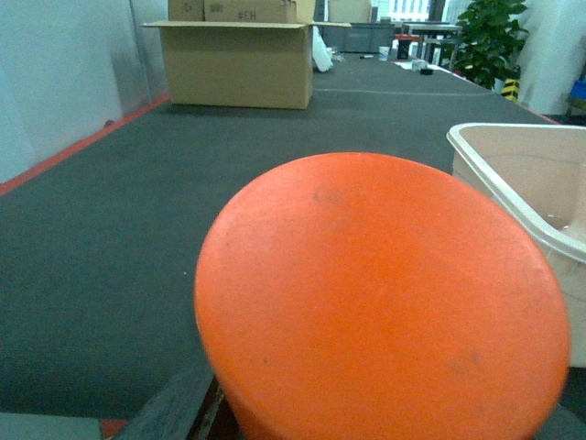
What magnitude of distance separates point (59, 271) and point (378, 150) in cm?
68.8

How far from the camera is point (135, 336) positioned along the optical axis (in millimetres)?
380

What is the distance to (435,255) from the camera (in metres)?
0.072

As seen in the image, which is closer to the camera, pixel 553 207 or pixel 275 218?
pixel 275 218

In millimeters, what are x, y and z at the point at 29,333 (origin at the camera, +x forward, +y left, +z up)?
(381, 282, -109)

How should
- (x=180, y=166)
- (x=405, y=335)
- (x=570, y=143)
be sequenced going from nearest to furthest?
(x=405, y=335)
(x=570, y=143)
(x=180, y=166)

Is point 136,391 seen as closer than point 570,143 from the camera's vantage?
Yes

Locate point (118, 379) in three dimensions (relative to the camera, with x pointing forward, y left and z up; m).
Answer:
(0.345, 0.172, -0.141)

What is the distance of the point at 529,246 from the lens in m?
0.074

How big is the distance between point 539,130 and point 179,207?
1.813 feet

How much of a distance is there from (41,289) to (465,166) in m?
0.525

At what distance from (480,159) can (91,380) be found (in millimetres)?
450

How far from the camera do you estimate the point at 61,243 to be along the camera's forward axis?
521 millimetres

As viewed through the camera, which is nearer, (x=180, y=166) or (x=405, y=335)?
(x=405, y=335)

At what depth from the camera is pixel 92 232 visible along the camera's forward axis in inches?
21.52

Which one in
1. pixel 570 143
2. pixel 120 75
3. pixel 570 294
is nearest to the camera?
pixel 570 294

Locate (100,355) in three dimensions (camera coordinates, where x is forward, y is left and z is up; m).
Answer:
(0.363, 0.198, -0.125)

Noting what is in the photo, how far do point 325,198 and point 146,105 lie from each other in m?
1.397

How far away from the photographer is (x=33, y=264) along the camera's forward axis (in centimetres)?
47.7

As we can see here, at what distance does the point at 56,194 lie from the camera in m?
0.656

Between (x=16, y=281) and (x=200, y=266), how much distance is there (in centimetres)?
49.7

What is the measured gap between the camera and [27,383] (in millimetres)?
341

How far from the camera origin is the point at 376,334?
6.3 cm
